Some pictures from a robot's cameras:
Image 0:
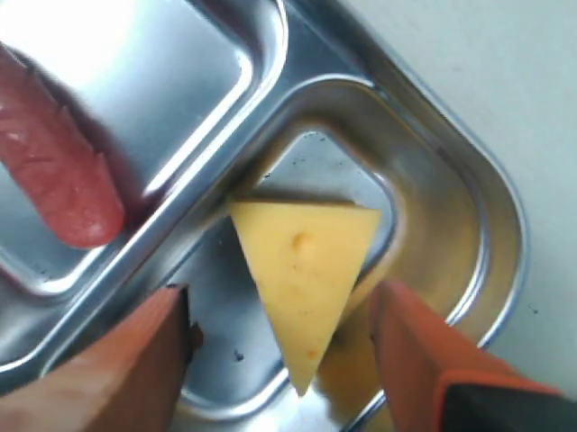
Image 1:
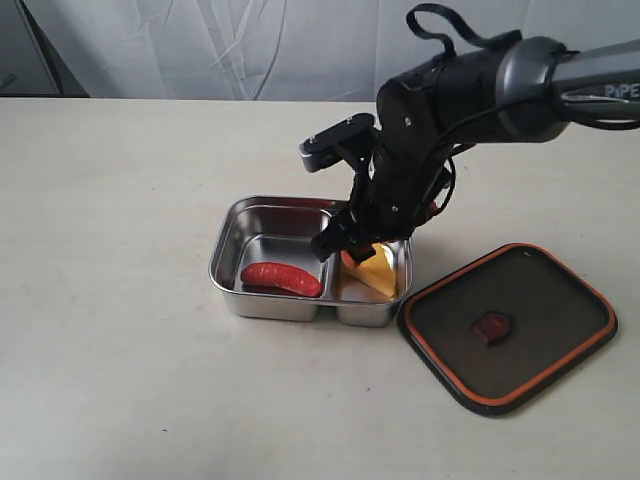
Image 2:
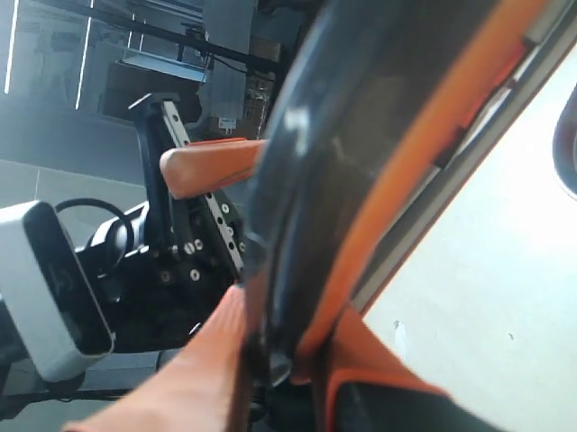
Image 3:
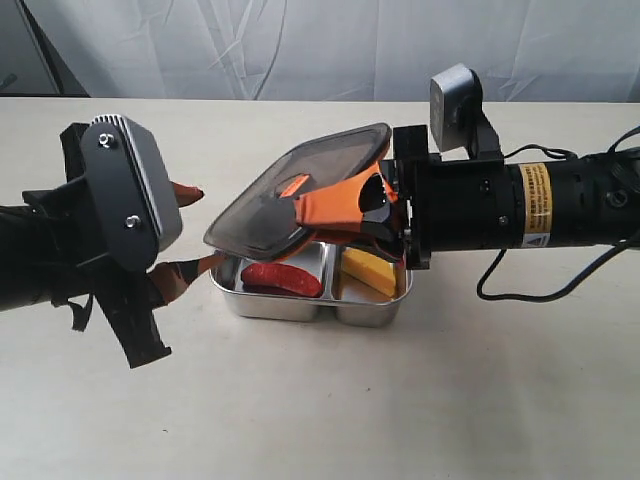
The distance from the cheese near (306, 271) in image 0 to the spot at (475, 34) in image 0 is 0.120 m.
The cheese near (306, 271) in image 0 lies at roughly 0.152 m from the camera.
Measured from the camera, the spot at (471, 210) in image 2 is 0.408 m away.
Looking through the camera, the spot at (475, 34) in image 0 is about 0.183 m away.
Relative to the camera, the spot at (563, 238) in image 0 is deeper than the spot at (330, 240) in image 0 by 0.043 m.
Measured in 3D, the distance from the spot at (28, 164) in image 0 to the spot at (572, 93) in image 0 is 0.216 m.
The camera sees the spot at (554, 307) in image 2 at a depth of 0.305 m.
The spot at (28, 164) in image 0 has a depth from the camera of 0.153 m.
